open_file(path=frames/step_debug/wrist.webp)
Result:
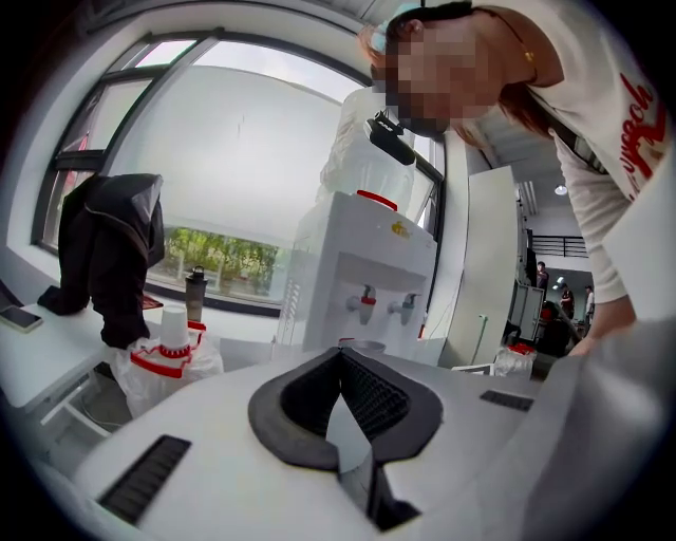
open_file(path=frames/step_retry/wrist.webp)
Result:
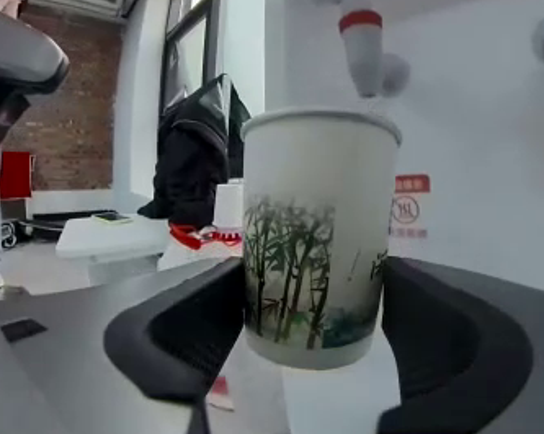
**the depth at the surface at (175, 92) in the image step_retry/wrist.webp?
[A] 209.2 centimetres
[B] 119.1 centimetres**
[A]

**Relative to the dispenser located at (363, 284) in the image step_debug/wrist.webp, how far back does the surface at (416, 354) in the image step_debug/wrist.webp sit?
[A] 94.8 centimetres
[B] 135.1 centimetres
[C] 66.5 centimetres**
[C]

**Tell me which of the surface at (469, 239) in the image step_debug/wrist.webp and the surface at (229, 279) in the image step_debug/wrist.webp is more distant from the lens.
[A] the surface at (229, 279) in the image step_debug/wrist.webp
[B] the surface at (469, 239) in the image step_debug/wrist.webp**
[B]

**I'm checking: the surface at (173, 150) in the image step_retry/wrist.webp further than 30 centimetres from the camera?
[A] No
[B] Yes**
[B]

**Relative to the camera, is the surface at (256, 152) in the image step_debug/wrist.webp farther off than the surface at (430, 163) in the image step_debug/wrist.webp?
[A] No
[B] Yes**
[A]

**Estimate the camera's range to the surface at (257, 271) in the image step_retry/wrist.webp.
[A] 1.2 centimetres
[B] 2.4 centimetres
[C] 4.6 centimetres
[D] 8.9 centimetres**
[D]

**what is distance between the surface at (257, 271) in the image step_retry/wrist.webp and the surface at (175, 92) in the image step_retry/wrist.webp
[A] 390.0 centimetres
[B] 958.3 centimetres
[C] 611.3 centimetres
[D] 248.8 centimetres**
[D]

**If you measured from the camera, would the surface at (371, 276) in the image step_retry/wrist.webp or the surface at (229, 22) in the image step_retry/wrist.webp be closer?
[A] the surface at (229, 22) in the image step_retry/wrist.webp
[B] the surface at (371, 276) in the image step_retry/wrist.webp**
[B]

